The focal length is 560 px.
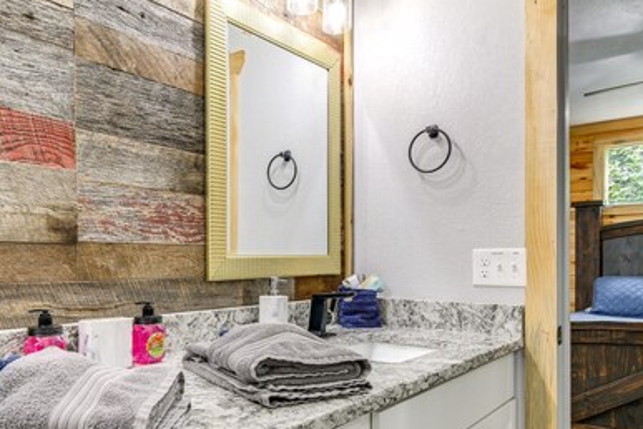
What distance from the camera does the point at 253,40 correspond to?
5.71ft

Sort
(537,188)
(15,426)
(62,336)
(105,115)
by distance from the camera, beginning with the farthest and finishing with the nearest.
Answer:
(537,188) → (105,115) → (62,336) → (15,426)

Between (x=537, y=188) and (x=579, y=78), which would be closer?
(x=537, y=188)

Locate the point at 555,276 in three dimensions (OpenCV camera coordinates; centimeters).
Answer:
(69, 19, 174)

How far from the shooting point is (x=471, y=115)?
1.94 metres

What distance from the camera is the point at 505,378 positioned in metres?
1.70

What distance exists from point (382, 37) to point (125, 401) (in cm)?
180

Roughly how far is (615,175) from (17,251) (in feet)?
17.3

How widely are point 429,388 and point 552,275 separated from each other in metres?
0.72

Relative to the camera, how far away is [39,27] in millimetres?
1155

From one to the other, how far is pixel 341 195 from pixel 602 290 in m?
2.39

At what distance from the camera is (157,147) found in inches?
55.2

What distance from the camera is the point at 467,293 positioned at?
1899 millimetres

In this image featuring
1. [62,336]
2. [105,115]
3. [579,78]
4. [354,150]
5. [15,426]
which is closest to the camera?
[15,426]

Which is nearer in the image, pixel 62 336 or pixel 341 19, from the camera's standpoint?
pixel 62 336

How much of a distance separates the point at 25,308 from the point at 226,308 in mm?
601

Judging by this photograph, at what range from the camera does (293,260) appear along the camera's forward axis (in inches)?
71.5

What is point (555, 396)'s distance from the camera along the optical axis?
173 centimetres

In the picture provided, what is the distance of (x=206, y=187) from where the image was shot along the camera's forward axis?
1534mm

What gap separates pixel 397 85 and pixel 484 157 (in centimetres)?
42

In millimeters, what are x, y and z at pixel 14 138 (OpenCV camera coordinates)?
(-625, -154, 1087)

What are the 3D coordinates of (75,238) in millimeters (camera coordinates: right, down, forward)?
(-550, 53, 1191)
